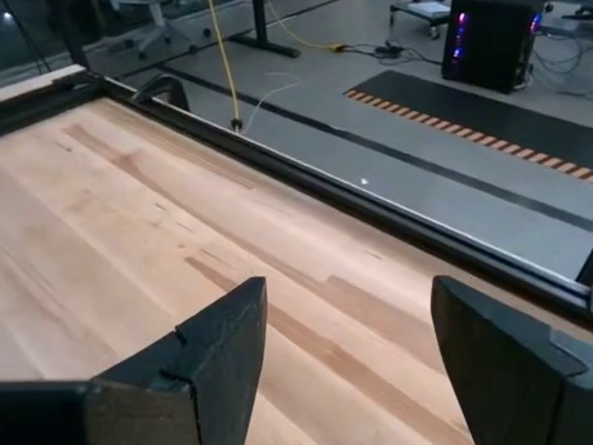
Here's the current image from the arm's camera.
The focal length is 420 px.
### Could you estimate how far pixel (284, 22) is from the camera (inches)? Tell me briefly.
154.6 inches or so.

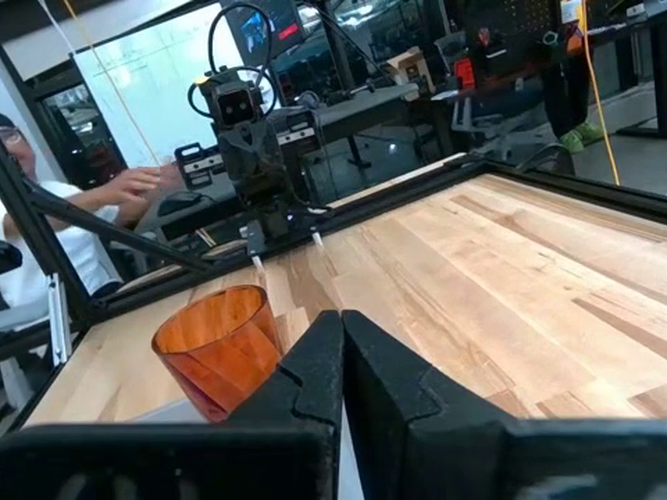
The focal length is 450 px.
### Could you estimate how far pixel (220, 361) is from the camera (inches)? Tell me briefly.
11.3 inches or so.

